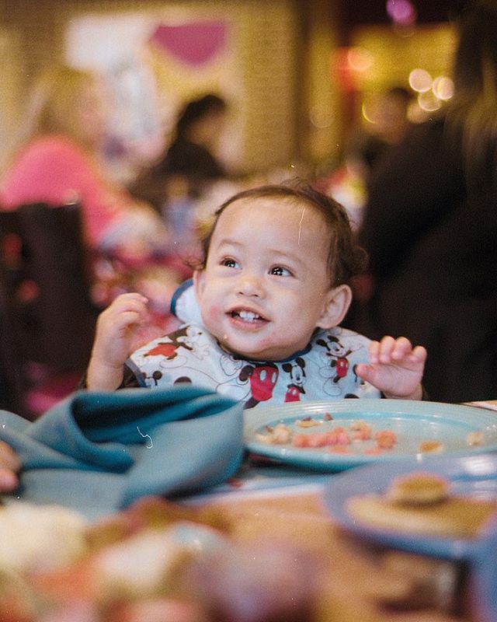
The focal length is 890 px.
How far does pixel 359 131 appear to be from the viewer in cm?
505

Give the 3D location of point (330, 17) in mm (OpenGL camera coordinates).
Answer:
(586, 2098, -6340)

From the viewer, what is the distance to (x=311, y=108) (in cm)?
645

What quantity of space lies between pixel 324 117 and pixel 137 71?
1976 mm

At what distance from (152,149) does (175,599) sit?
4234 millimetres

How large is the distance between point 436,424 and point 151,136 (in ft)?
13.5

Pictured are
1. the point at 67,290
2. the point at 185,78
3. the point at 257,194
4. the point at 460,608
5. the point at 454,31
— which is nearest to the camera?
the point at 460,608

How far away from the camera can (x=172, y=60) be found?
5.04 metres

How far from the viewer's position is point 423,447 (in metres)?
0.51

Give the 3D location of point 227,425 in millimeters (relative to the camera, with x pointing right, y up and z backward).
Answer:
(-11, -64, -492)

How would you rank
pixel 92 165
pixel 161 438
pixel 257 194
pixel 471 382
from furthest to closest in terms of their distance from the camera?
pixel 92 165, pixel 471 382, pixel 257 194, pixel 161 438

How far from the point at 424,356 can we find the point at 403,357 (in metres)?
0.03

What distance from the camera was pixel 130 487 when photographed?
422mm

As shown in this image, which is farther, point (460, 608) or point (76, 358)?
point (76, 358)

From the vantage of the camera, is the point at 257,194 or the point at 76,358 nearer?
the point at 257,194

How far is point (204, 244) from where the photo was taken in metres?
0.70

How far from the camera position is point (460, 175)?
3.69 ft

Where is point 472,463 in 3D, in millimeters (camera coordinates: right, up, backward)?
(107, -72, -422)

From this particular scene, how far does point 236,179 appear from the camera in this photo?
10.1 feet

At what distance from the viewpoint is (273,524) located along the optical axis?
0.39 m

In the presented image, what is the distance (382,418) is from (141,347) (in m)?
0.19

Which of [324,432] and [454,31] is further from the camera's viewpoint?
[454,31]

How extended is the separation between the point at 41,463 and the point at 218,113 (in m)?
3.12
